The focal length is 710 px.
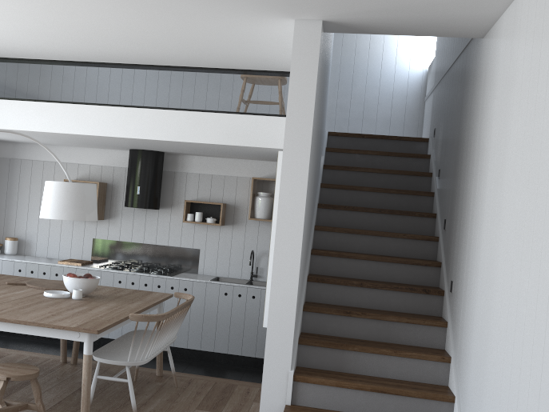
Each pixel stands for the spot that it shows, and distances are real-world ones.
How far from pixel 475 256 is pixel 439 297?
1.04 metres

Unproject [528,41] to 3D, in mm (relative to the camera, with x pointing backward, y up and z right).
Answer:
(-3529, 790, 1206)

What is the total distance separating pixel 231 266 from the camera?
327 inches

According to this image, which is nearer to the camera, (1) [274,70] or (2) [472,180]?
(2) [472,180]

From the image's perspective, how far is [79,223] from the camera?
27.9 feet

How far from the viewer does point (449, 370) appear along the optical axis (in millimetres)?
4773

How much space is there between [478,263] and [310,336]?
1.31m

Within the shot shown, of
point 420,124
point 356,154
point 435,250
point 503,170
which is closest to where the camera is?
point 503,170

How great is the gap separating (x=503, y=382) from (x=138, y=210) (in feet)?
18.9

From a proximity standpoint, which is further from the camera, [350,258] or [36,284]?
[36,284]

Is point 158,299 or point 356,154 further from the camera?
point 356,154

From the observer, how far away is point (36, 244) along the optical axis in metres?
8.54

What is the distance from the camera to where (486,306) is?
3.93m

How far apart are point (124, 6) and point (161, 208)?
411 cm

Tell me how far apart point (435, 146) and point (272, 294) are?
288cm

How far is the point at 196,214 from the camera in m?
8.12

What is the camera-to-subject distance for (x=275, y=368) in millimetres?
4581

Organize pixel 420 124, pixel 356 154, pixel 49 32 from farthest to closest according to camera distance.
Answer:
pixel 420 124, pixel 356 154, pixel 49 32

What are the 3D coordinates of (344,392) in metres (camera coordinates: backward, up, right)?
(-4.56, -1.18, 0.44)

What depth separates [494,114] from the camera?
419cm

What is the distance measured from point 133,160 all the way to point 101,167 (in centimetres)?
65

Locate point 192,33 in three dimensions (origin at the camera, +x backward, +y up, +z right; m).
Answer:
(-5.14, 1.27, -0.60)

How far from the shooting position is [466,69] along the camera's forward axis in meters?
5.38
